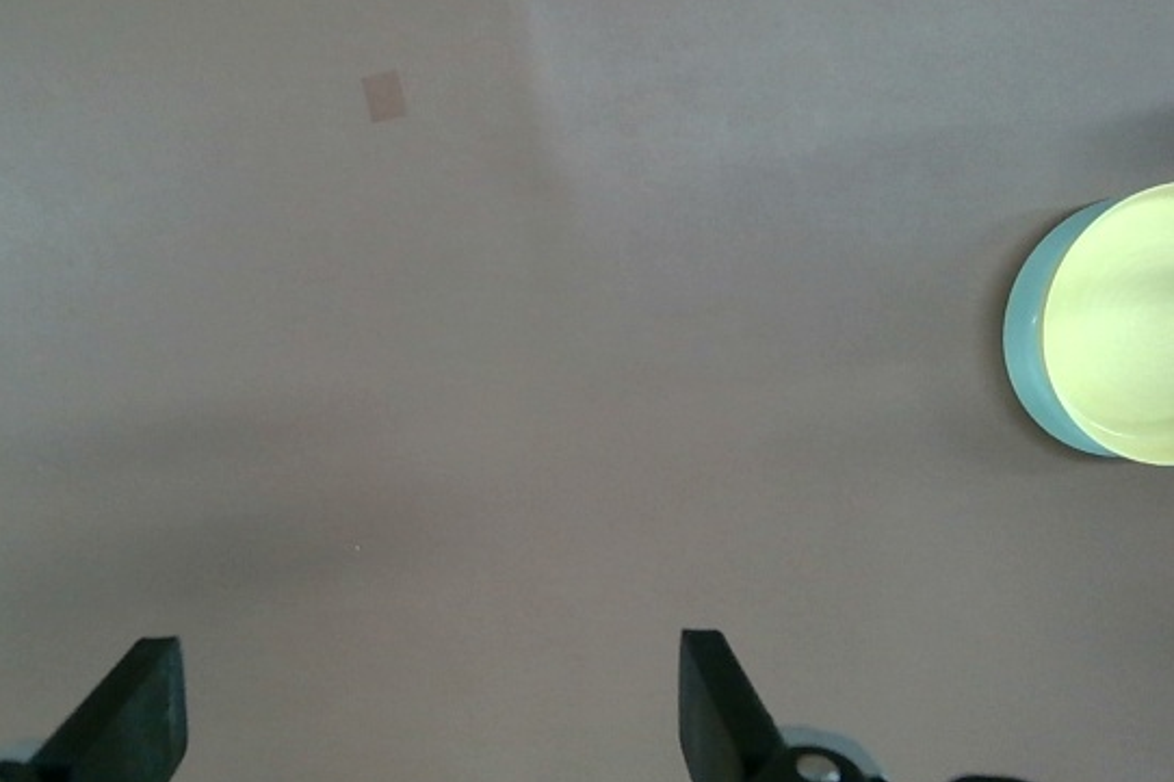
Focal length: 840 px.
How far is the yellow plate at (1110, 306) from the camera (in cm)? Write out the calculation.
Physical size ≈ 15.8 cm
Opposite edges: (1107, 211), (1107, 447)
Size in pixels = 447 − 211 = 236 px
Distance from the camera = focal length × physical size ÷ size in pixels = 840 × 15.8 ÷ 236 = 56.2 cm
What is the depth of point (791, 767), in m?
0.105
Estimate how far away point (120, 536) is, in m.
0.580
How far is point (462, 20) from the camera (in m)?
0.543
